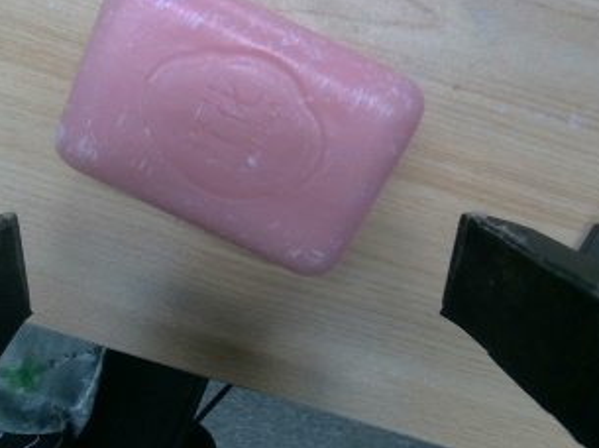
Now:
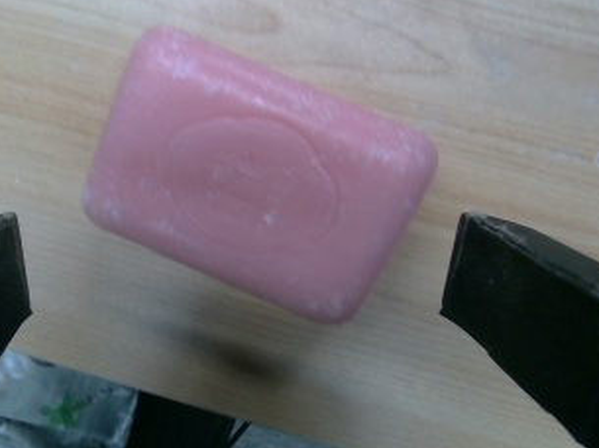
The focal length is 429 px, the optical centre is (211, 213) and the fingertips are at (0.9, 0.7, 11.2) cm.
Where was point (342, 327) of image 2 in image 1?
[319, 284]
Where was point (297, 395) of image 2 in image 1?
[272, 355]
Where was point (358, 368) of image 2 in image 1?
[333, 326]
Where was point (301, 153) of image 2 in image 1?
[287, 92]
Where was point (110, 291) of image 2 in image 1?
[83, 244]
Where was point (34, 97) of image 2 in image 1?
[5, 35]
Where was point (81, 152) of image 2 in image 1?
[55, 96]
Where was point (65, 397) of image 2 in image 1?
[25, 359]
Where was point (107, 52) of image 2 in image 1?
out of view
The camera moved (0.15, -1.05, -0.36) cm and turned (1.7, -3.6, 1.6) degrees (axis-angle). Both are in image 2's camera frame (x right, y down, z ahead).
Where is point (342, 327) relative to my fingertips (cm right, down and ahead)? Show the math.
Match in image 1: (319, 284)
Lens distortion: small
Without the rotation = (319, 284) rotated by (-1.7, 3.6, -1.6) degrees = (351, 295)
Shift in y = 295 - 327 = -32 px
Pixels from centre = 295 - 213 = 82 px
Depth = (focal length × move down - pixels from centre × move ahead) / shift = (429 × (-1.05) - 82 × (-0.36)) / (-32) = (-450.45 - (-29.52)) / (-32) = -420.93 / (-32) = 13.2 cm
Right of the camera = (x - centre x) × depth / focal length = (342 - 211) × 13.2 / 429 = 4.0 cm
Down from the camera = (y - centre y) × depth / focal length = (327 - 213) × 13.2 / 429 = 3.5 cm
From the fingertips = (right, down, depth) - fingertips = (4.0, 3.5, 13.2) - (0.9, 0.7, 11.2) = (3.1, 2.8, 2.0) cm
Is that point where the fingertips would close? no
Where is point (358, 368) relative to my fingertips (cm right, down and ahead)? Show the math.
Match in image 1: (333, 326)
Lens distortion: small
Without the rotation = (333, 326) rotated by (-1.7, 3.6, -1.6) degrees = (367, 338)
Shift in y = 338 - 368 = -30 px
Pixels from centre = 338 - 213 = 125 px
Depth = (focal length × move down - pixels from centre × move ahead) / shift = (429 × (-1.05) - 125 × (-0.36)) / (-30) = (-450.45 - (-45)) / (-30) = -405.45 / (-30) = 13.5 cm
Right of the camera = (x - centre x) × depth / focal length = (358 - 211) × 13.5 / 429 = 4.6 cm
Down from the camera = (y - centre y) × depth / focal length = (368 - 213) × 13.5 / 429 = 4.9 cm
From the fingertips = (right, down, depth) - fingertips = (4.6, 4.9, 13.5) - (0.9, 0.7, 11.2) = (3.7, 4.2, 2.3) cm
Is that point where the fingertips would close? no
